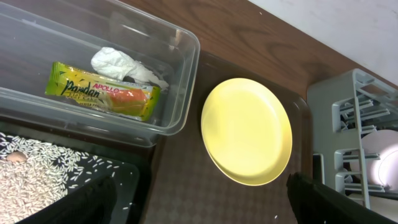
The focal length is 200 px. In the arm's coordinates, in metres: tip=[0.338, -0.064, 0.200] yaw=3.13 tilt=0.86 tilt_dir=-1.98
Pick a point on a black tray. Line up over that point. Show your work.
Black tray: at (132, 182)
Going straight down, the gripper lands at: (138, 179)
Offset right in the image ≈ -0.008 m
Offset up in the image ≈ -0.003 m
Image right, in the arm's axes = (cos(yaw), sin(yaw)) = (cos(3.13), sin(3.13)) = (-1.000, 0.012)
Image up, in the arm's axes = (-sin(yaw), cos(yaw)) = (-0.012, -1.000)
Move = offset right * image right + offset up * image up = -0.008 * (-1.000, 0.012) + (-0.003) * (-0.012, -1.000) = (0.008, 0.003) m
Target = tip + move = (0.338, -0.064) + (0.008, 0.003) = (0.346, -0.061) m
Distance to move = sqrt(0.008^2 + 0.003^2) = 0.009 m
Lined up before moving (within 0.02 m)? 0.009 < 0.02, so yes
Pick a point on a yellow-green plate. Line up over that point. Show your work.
Yellow-green plate: at (246, 131)
Going straight down, the gripper lands at: (138, 179)
Offset right in the image ≈ 0.181 m
Offset up in the image ≈ 0.084 m
Image right, in the arm's axes = (cos(yaw), sin(yaw)) = (cos(3.13), sin(3.13)) = (-1.000, 0.012)
Image up, in the arm's axes = (-sin(yaw), cos(yaw)) = (-0.012, -1.000)
Move = offset right * image right + offset up * image up = 0.181 * (-1.000, 0.012) + 0.084 * (-0.012, -1.000) = (-0.182, -0.082) m
Target = tip + move = (0.338, -0.064) + (-0.182, -0.082) = (0.156, -0.146) m
Distance to move = sqrt((-0.182)^2 + (-0.082)^2) = 0.200 m
Lined up before moving (within 0.02 m)? 0.200 >= 0.02, so no
